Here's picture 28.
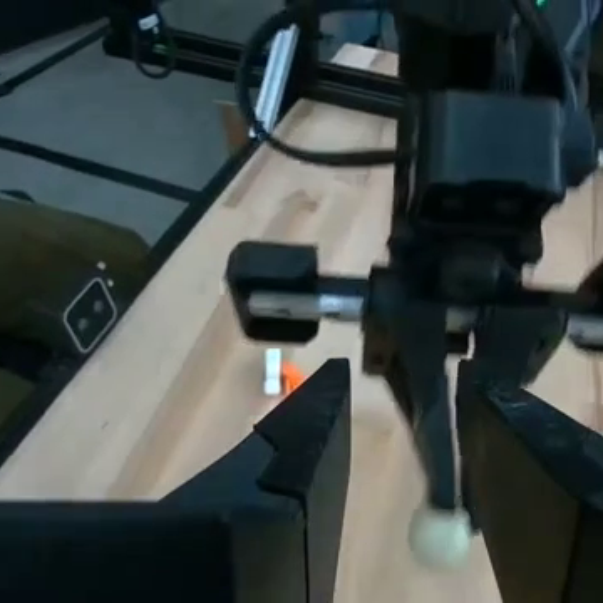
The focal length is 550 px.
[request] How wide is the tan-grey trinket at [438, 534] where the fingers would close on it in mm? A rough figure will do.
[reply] 21 millimeters
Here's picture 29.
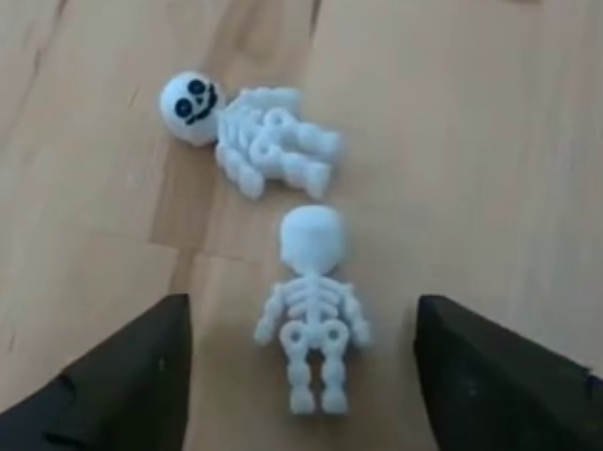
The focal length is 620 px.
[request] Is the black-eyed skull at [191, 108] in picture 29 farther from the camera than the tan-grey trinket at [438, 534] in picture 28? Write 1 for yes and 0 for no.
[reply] 0
